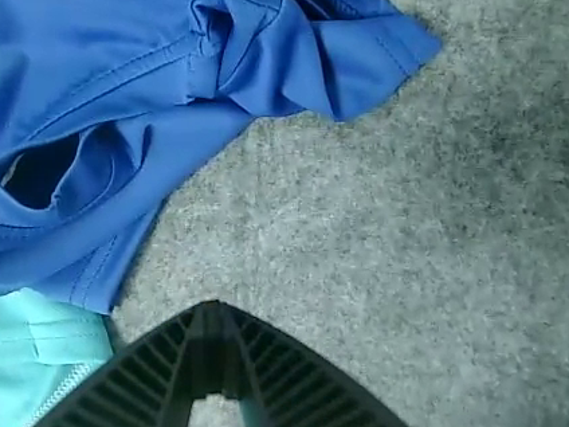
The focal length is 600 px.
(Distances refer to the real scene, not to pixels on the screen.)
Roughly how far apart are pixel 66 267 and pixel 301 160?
10.7 cm

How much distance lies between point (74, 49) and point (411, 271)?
0.532ft

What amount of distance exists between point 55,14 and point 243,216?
0.110m

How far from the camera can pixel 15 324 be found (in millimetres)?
264

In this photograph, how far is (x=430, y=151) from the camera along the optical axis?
241mm

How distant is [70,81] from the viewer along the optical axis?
0.247 m

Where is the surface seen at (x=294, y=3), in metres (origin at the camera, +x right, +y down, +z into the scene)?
(0.003, -0.072, 0.210)

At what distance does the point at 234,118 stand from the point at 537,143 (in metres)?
0.117

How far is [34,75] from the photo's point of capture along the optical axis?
0.807 feet

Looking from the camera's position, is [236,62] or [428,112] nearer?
[236,62]

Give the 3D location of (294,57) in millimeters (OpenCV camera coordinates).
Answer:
(4, -57, 221)

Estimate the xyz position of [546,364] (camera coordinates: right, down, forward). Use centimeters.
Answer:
(9.7, 5.6, 23.1)

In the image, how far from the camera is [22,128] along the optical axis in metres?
0.243

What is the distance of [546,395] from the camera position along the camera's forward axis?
0.230 metres

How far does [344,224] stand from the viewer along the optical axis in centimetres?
24.5

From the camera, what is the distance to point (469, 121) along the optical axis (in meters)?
0.239

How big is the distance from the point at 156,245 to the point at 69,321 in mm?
50

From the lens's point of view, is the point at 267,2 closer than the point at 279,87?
Yes

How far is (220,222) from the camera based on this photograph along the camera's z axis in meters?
0.254

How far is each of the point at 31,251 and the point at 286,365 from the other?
0.161 meters
